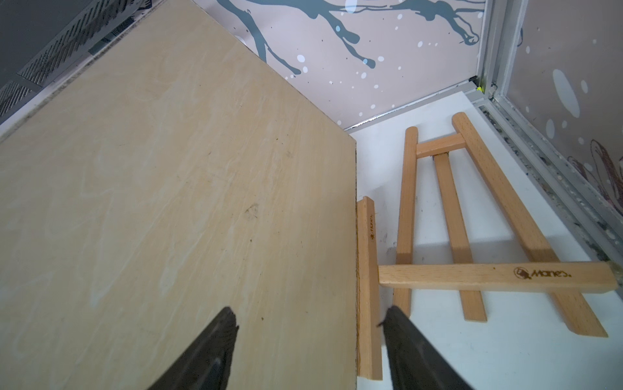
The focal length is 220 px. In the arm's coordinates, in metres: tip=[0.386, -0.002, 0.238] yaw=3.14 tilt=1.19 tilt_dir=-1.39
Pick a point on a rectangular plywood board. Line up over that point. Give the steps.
Rectangular plywood board: at (178, 175)
Where the gripper would land: (391, 360)
Error right in the image ~ -0.103 m
Error up in the image ~ 0.097 m
Image right, in the arm's axes = (cos(yaw), sin(yaw)) = (cos(3.14), sin(3.14)) = (-1.000, 0.002)
Image up, in the arm's axes = (-sin(yaw), cos(yaw)) = (-0.002, -1.000)
Move = error right * image right + error up * image up = -0.103 * (-1.000, 0.002) + 0.097 * (-0.002, -1.000) = (0.103, -0.097) m
Goal = tip + move = (0.386, -0.002) + (0.103, -0.097) = (0.489, -0.099) m
Distance to move = sqrt(0.103**2 + (-0.097)**2) = 0.141 m
Lined up before the move (within 0.02 m)? 0.141 >= 0.02, so no
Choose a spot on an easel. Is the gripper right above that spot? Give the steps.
Easel: at (561, 279)
Where the gripper would land: (391, 360)
Error right in the image ~ 0.165 m
Error up in the image ~ 0.048 m
Image right, in the arm's axes = (cos(yaw), sin(yaw)) = (cos(3.14), sin(3.14)) = (-1.000, 0.002)
Image up, in the arm's axes = (-sin(yaw), cos(yaw)) = (-0.002, -1.000)
Move = error right * image right + error up * image up = 0.165 * (-1.000, 0.002) + 0.048 * (-0.002, -1.000) = (-0.165, -0.048) m
Goal = tip + move = (0.386, -0.002) + (-0.165, -0.048) = (0.221, -0.050) m
Distance to move = sqrt((-0.165)**2 + (-0.048)**2) = 0.172 m
Lined up (within 0.02 m)? 0.172 >= 0.02, so no
